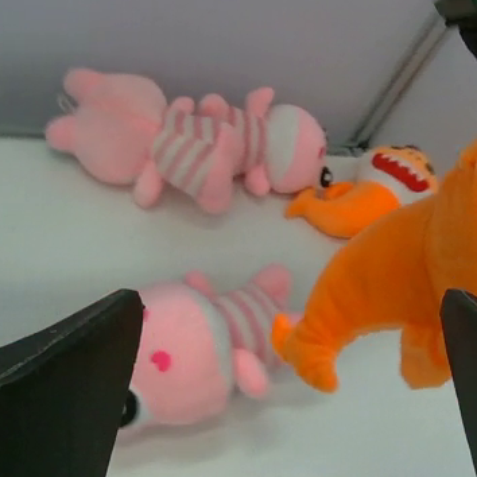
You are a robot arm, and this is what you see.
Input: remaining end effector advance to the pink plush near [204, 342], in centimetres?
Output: 10.8
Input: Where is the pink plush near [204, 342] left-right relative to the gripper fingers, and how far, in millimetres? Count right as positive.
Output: -71
